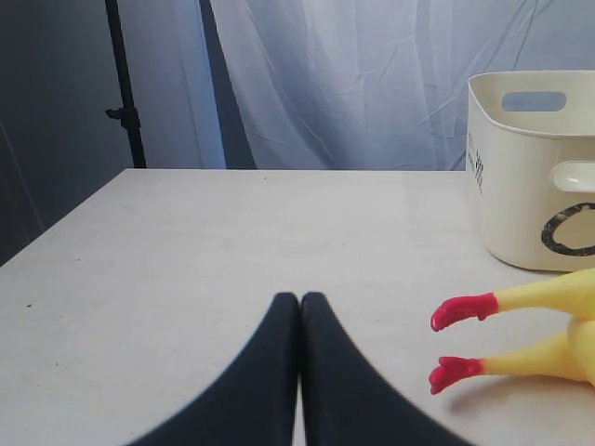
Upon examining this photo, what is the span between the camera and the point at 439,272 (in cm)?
46.1

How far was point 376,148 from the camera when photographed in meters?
0.870

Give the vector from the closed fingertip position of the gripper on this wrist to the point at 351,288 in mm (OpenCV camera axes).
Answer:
(53, 53, 330)

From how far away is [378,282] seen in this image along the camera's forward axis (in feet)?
1.488

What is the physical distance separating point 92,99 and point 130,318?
2.957 feet

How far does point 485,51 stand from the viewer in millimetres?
745

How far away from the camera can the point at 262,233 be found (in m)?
0.554

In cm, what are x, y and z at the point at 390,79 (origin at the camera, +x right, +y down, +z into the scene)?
(16.2, -21.2, 79.4)

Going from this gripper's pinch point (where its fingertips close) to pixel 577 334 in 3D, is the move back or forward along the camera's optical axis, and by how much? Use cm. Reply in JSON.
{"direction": "forward", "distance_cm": 18.6}

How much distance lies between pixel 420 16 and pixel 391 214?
0.356m

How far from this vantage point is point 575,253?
42.9 cm

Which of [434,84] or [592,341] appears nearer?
[592,341]

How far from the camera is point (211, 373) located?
0.367m

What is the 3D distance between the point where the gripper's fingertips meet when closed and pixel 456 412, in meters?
0.256

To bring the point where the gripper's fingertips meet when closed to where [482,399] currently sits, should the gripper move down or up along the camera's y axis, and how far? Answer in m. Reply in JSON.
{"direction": "down", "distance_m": 0.108}

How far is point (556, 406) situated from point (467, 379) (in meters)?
0.059

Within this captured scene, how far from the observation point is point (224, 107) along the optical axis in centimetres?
106.6

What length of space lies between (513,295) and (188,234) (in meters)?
0.383

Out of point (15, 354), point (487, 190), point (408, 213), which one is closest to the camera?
point (15, 354)

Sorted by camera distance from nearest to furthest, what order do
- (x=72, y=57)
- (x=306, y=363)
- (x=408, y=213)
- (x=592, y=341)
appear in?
(x=306, y=363) → (x=592, y=341) → (x=408, y=213) → (x=72, y=57)

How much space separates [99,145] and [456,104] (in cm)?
91.3

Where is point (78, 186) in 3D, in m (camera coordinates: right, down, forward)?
(-0.626, -0.046, 1.327)

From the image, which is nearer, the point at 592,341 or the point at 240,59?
the point at 592,341

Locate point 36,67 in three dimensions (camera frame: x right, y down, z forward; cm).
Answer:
(-66.4, -34.5, 118.4)

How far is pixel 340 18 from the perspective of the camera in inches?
30.08

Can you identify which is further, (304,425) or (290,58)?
(290,58)

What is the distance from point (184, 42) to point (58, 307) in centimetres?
75.0
